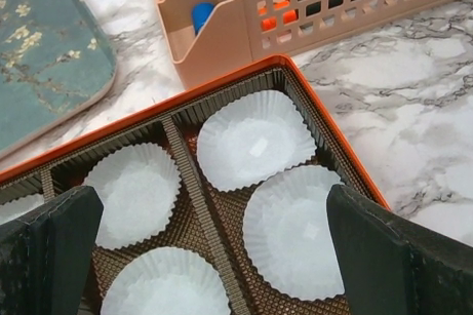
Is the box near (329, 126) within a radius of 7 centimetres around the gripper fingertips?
No
